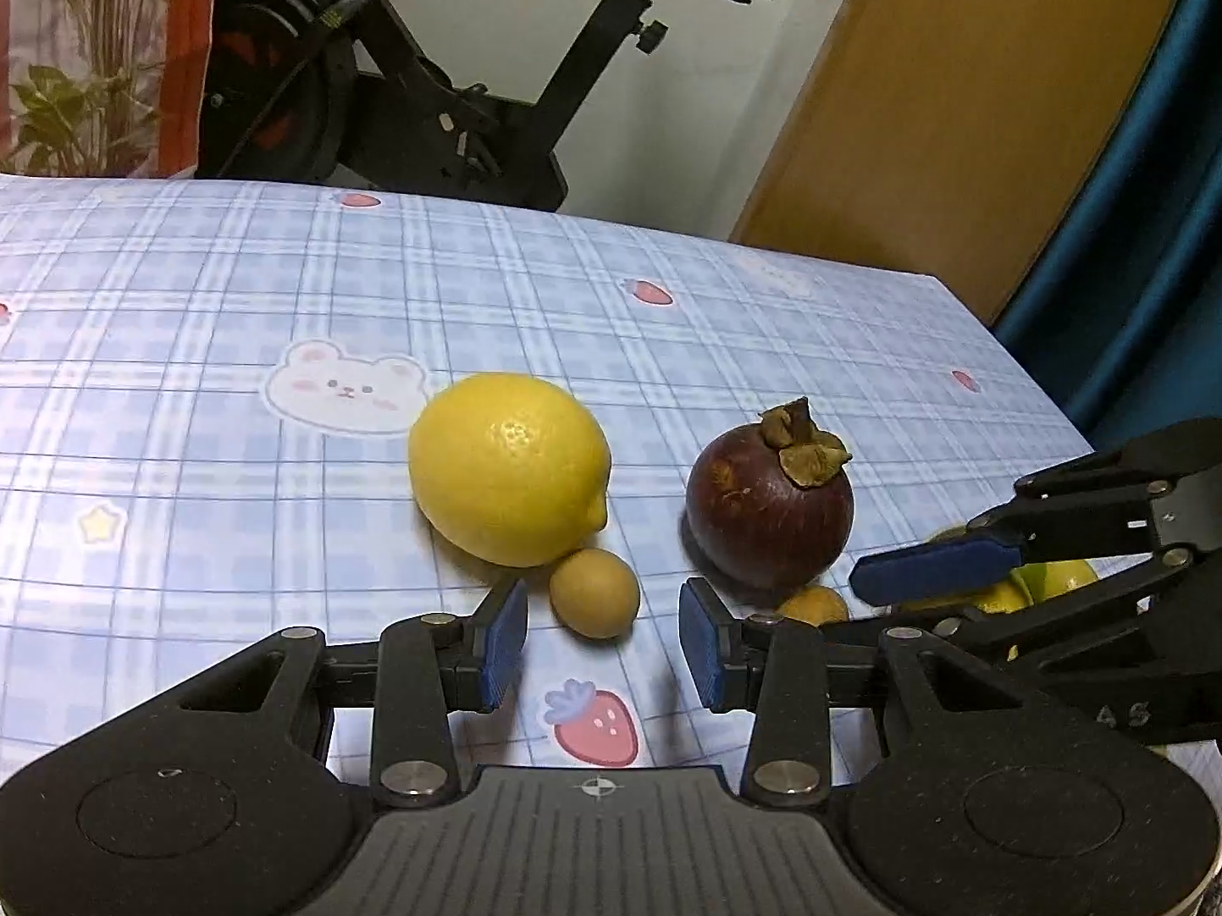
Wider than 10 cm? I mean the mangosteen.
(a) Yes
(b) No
(b)
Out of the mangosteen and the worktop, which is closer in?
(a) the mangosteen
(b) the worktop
(a)
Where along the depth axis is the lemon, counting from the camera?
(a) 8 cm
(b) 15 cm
(b)
